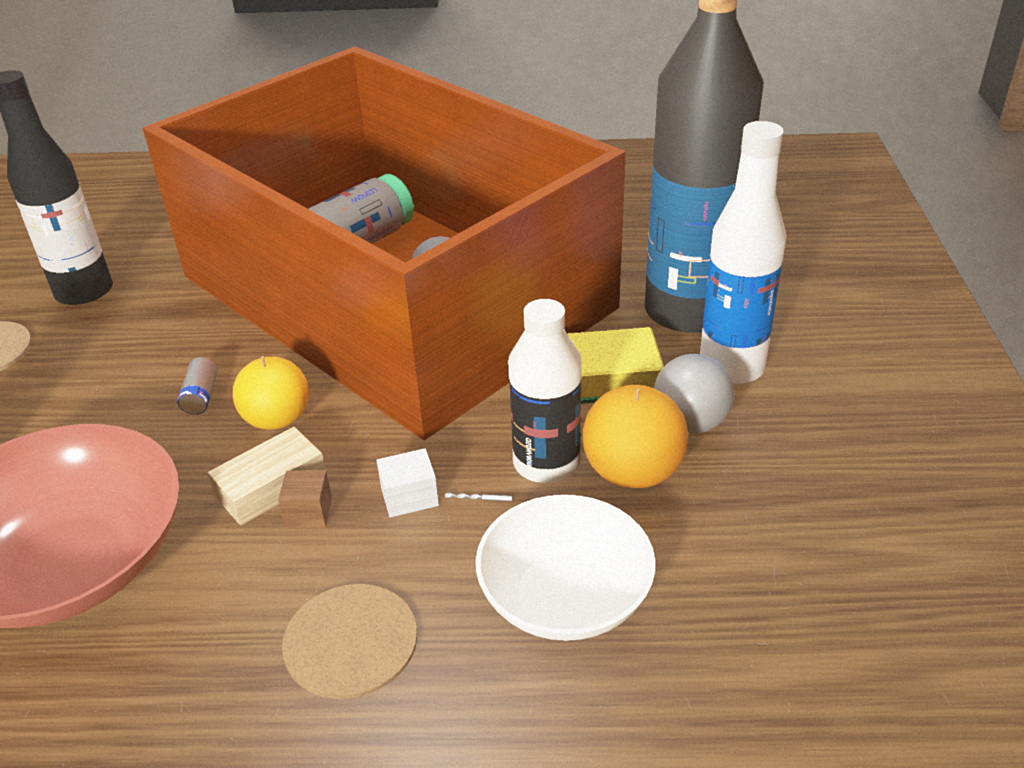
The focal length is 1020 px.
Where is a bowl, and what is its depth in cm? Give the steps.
Location: (565, 566)
Opposite edges: (476, 567), (654, 567)
Size in pixels = 654 - 476 = 178 px
True size ≈ 12.5 cm
Depth = focal length × true size / size in pixels = 1020 × 12.5 / 178 = 71.6 cm
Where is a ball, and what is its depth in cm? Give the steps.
Location: (698, 390)
Opposite edges: (674, 359), (722, 421)
Size in pixels = √((722 - 674)² + (421 - 359)²) = 78 px
True size ≈ 6.4 cm
Depth = focal length × true size / size in pixels = 1020 × 6.4 / 78 = 83.7 cm
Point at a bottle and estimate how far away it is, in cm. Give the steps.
Location: (545, 396)
Opposite edges: (510, 391), (580, 391)
Size in pixels = 580 - 510 = 70 px
True size ≈ 5.3 cm
Depth = focal length × true size / size in pixels = 1020 × 5.3 / 70 = 77.2 cm
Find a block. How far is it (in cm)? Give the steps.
Location: (305, 499)
Opposite edges: (305, 470), (305, 527)
Size in pixels = 527 - 470 = 57 px
True size ≈ 4.4 cm
Depth = focal length × true size / size in pixels = 1020 × 4.4 / 57 = 78.7 cm
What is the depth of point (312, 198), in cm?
114.3
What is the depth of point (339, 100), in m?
1.11
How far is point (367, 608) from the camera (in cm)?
72.9
